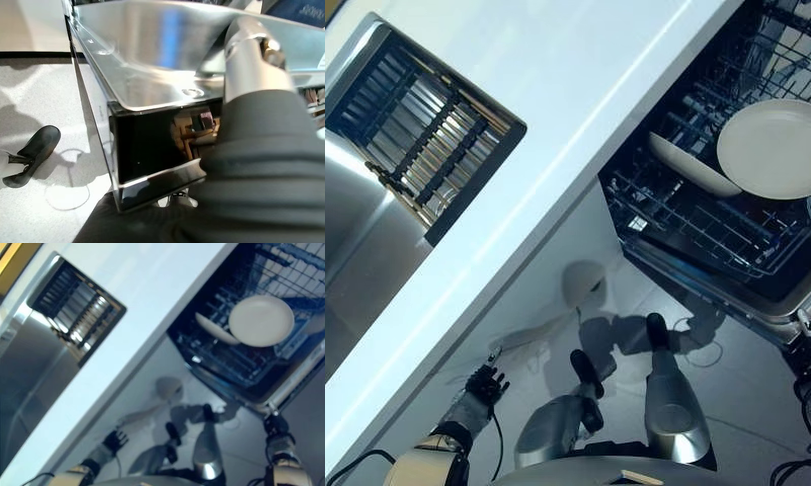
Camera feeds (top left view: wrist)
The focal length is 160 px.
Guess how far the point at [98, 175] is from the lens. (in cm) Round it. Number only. 48
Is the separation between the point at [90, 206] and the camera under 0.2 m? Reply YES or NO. NO
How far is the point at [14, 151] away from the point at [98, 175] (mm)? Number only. 221
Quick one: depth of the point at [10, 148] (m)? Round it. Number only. 0.40
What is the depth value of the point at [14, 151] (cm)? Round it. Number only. 41
